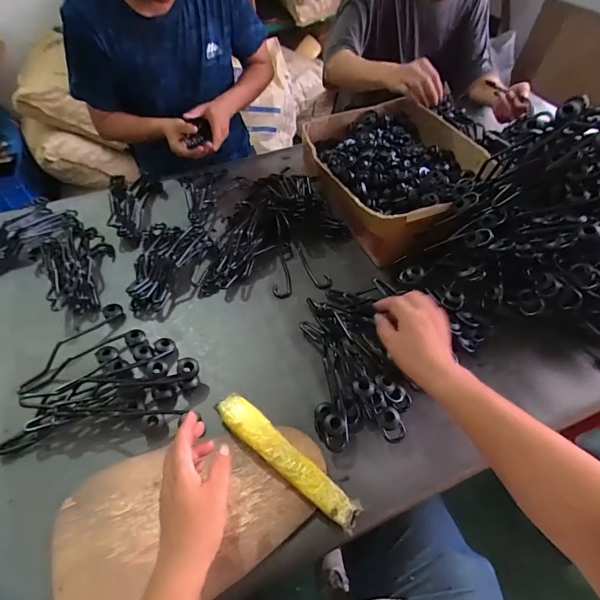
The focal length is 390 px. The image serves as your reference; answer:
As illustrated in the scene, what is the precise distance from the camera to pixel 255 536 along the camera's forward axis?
49.3cm

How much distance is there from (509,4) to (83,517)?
2.565m

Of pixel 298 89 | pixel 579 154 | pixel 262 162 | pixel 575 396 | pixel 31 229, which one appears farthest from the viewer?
pixel 298 89

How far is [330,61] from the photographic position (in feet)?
3.411

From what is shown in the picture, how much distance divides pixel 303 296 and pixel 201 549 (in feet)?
1.528

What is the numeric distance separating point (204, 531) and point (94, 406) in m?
0.294

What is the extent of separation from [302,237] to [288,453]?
44.6 centimetres

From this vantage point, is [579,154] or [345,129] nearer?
[579,154]

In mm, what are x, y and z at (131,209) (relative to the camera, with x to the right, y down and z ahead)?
(-377, -203, 868)

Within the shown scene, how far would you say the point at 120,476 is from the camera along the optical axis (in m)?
0.552

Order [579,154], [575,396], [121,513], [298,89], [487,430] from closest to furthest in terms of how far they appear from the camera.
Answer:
[487,430] < [121,513] < [579,154] < [575,396] < [298,89]

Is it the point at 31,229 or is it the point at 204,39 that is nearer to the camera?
the point at 31,229

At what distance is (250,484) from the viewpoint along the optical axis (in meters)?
0.539

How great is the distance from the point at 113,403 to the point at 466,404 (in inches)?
19.29

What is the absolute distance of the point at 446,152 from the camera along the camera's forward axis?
2.856 ft

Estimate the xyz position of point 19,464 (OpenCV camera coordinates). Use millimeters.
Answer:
(-410, 240, 567)

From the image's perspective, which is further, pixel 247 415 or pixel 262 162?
pixel 262 162

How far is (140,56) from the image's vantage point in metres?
0.888

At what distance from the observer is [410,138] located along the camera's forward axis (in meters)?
0.907

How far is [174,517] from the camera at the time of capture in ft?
1.283

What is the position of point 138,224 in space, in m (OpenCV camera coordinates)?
(-0.366, -0.171, 0.878)

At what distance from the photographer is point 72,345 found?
697 millimetres

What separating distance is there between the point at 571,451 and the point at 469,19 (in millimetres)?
1187
